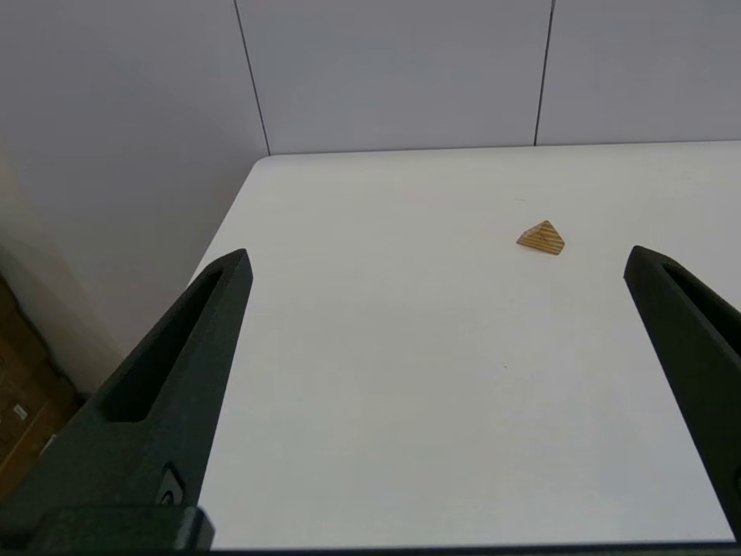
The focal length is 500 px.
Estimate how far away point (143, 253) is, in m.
0.848
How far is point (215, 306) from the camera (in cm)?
9.9
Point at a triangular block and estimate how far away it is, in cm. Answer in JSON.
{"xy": [541, 238], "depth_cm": 54.7}
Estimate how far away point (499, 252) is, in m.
0.534
